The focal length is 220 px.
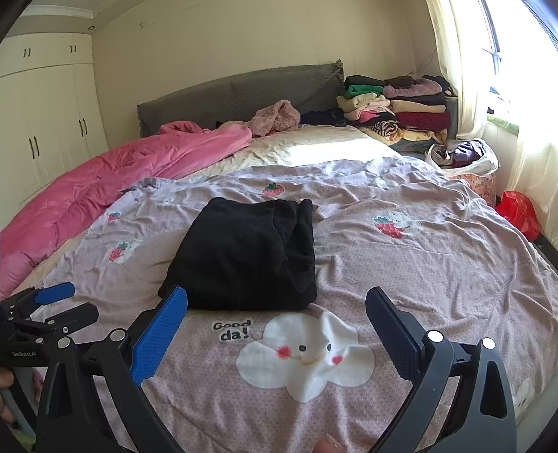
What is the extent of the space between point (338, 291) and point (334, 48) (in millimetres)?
2523

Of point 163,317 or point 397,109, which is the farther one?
point 397,109

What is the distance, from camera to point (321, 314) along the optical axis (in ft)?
0.724

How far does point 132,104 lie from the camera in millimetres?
1950

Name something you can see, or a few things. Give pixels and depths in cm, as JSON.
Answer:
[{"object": "grey headboard", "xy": [224, 95], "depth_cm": 186.1}, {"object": "lilac strawberry-print bedspread", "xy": [423, 279], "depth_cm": 24.7}, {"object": "pink quilt", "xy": [97, 192], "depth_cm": 73.5}]

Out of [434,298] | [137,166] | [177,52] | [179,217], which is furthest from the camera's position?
[177,52]

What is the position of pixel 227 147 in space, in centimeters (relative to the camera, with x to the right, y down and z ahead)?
(-27.2, -42.0, 111.5)

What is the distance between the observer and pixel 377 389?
0.488ft

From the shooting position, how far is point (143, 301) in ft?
0.925

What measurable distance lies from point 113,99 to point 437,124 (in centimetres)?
348.6

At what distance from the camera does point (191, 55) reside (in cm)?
175.5

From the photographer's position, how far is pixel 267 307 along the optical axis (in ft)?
0.818

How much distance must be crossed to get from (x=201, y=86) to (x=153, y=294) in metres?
2.281

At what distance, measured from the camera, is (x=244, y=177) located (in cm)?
65.9

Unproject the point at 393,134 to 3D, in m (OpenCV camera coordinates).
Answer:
(0.853, -0.683, 1.395)

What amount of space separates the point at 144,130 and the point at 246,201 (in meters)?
2.236

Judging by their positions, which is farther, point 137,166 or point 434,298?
point 137,166

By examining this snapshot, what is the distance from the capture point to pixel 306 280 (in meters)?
0.251
